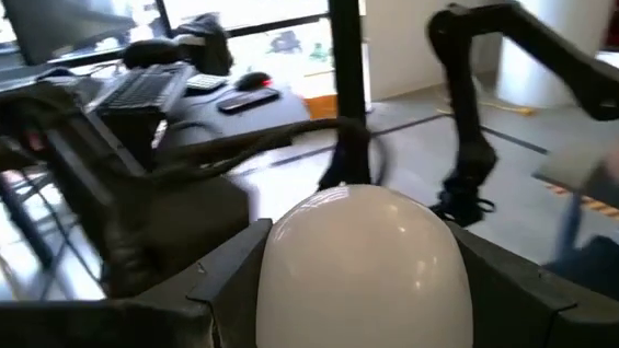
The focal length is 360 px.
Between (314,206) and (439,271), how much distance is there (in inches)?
1.40

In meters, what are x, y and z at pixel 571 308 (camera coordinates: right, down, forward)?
(0.043, 0.022, 0.057)

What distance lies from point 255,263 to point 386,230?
3.3 cm

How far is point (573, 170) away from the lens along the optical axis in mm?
469

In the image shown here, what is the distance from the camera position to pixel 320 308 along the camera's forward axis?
82mm

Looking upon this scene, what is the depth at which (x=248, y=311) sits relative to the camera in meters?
0.08

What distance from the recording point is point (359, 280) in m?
0.08

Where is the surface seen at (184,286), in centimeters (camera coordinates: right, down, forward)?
(-2.3, 2.1, 6.6)

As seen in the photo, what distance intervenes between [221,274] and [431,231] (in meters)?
0.05

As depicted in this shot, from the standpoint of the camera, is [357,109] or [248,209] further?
[357,109]

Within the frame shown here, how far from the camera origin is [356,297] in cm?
8.1

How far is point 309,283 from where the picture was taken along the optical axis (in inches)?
3.30

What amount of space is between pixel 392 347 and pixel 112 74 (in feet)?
2.18

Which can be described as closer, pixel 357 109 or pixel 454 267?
pixel 454 267

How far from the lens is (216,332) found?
0.213 feet

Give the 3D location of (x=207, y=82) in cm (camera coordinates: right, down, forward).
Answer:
(-20.7, -18.6, 72.3)

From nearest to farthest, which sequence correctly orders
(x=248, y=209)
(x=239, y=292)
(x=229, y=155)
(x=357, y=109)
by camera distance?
(x=239, y=292) → (x=248, y=209) → (x=357, y=109) → (x=229, y=155)

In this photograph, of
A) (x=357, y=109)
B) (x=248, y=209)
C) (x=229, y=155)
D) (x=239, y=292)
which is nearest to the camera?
(x=239, y=292)

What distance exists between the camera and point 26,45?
0.46 m

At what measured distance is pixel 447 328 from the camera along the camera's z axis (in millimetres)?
80

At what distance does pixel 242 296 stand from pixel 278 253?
0.02m

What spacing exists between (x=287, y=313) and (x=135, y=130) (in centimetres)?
43.5

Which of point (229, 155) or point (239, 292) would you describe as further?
point (229, 155)
